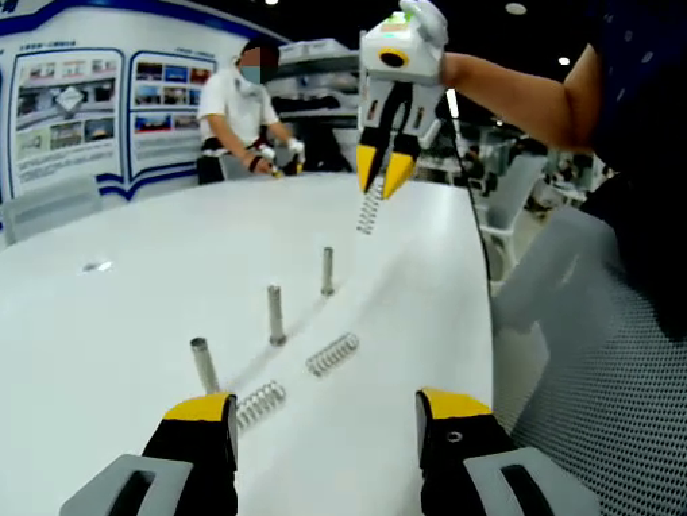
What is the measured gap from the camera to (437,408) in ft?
0.286

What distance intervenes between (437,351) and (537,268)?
0.538 feet

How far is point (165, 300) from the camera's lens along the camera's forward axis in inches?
11.77

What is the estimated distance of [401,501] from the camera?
0.121m

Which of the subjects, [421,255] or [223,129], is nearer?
[421,255]

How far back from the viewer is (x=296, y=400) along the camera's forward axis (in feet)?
0.637

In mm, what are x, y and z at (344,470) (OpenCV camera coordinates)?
(4, 132, 142)

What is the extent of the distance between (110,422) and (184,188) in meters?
2.537

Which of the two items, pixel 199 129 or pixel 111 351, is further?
pixel 199 129

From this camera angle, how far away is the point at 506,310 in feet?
1.039

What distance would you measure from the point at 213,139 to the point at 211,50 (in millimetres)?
1503

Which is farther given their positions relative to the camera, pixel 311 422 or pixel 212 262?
pixel 212 262

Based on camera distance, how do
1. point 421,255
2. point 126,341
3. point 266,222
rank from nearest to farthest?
point 126,341, point 421,255, point 266,222

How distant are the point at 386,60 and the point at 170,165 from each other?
2.435 meters

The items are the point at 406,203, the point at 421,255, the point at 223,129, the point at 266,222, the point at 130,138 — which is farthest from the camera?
the point at 130,138

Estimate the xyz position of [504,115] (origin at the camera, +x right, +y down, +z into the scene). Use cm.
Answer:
(21.1, -18.2, 29.4)

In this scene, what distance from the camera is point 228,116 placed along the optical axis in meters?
1.325

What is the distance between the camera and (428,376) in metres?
0.226

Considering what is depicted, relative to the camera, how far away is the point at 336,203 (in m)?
0.868

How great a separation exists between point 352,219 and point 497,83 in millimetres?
474

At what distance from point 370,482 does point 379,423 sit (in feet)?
0.162

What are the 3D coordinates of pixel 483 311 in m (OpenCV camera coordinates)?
(0.178, 0.066, 0.327)

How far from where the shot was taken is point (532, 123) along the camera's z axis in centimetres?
28.0
